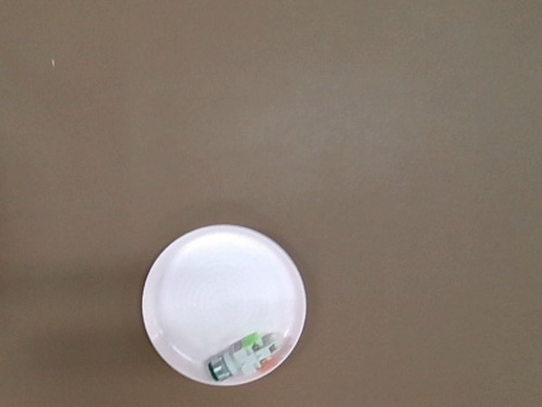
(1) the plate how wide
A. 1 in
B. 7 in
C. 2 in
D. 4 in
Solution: B. 7 in
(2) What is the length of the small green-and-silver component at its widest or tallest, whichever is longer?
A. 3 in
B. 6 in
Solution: A. 3 in
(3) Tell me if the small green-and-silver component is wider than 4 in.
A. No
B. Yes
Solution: A. No
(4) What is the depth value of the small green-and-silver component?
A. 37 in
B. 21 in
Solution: B. 21 in
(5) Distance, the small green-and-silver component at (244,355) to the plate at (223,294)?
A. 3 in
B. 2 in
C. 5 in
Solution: A. 3 in
